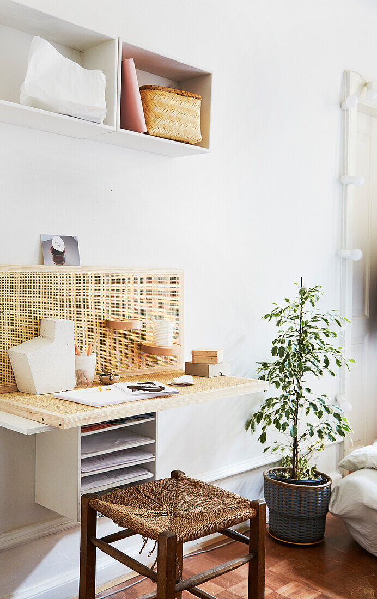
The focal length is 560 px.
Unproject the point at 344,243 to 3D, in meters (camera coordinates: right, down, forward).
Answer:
(0.91, -0.33, 3.29)

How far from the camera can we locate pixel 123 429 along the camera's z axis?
200cm

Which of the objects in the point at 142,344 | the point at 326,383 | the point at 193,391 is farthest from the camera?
the point at 326,383

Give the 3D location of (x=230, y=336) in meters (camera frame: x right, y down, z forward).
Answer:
(0.20, 0.17, 2.65)

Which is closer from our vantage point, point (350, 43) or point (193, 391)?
point (193, 391)

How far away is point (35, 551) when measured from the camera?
1.95 metres

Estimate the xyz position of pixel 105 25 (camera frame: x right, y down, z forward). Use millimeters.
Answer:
(-311, -1026, 2092)

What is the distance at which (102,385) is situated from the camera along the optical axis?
1.92 metres

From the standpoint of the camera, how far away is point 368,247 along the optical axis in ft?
11.9

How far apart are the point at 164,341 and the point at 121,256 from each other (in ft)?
1.23

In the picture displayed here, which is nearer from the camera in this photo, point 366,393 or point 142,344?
point 142,344

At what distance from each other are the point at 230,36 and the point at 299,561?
7.77 ft

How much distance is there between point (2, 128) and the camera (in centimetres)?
181

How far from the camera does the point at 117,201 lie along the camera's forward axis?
85.7 inches

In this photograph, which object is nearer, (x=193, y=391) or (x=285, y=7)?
(x=193, y=391)

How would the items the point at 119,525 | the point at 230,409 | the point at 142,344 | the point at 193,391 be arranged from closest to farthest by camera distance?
1. the point at 119,525
2. the point at 193,391
3. the point at 142,344
4. the point at 230,409

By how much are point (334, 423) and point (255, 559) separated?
148 centimetres

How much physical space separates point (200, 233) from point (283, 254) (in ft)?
2.01

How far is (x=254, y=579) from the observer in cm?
171

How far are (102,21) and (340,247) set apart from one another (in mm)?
1854

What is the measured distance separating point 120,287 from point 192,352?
15.0 inches

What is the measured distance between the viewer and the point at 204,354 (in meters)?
2.14

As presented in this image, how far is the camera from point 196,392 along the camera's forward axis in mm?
1826
